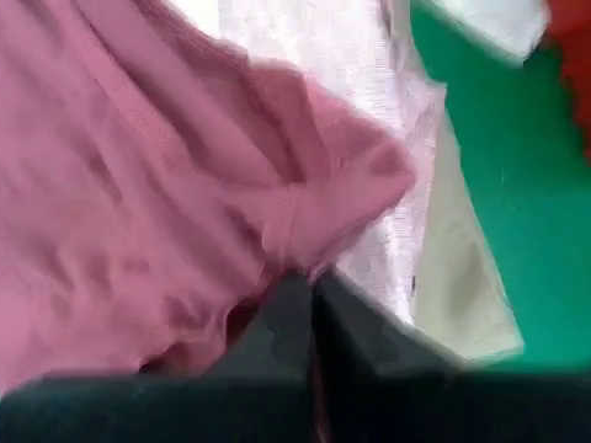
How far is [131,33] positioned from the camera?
150mm

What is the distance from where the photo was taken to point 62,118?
0.159 m

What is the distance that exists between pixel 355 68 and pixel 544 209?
0.819ft

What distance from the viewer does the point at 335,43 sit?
18.1 centimetres

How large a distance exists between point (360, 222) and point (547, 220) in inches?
11.95

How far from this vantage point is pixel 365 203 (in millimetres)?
112

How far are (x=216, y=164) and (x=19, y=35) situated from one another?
101mm

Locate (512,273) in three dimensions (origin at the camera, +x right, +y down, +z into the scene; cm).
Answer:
(18.4, 4.5, 35.3)

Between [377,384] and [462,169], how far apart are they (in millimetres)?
305

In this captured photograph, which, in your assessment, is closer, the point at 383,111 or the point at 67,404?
the point at 67,404

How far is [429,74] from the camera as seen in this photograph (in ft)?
1.021

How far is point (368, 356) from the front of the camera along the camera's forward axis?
0.061 metres

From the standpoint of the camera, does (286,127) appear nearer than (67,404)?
No

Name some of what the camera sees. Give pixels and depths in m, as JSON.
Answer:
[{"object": "maroon garment", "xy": [95, 196], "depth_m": 0.160}]

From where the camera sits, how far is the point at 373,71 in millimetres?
183

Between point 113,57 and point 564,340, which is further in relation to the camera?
point 564,340

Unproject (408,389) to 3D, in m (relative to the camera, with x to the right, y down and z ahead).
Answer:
(0.013, 0.020, 0.048)

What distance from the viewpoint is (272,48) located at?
0.180 m
